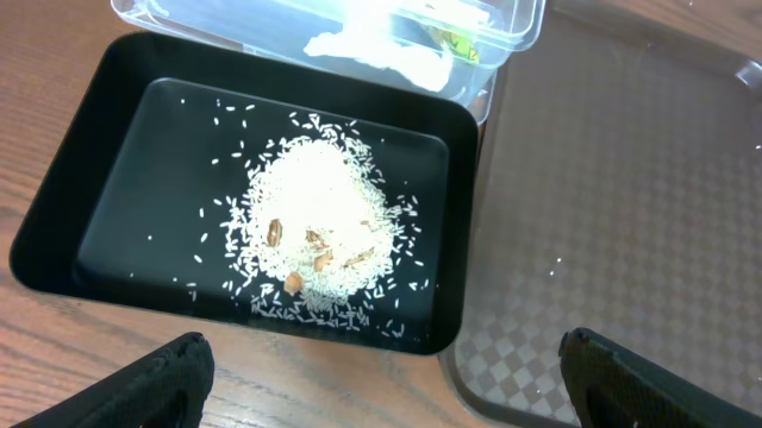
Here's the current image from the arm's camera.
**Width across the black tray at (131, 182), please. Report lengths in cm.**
Roughly 19.1 cm.

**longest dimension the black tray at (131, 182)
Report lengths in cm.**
Roughly 27.4 cm at its longest.

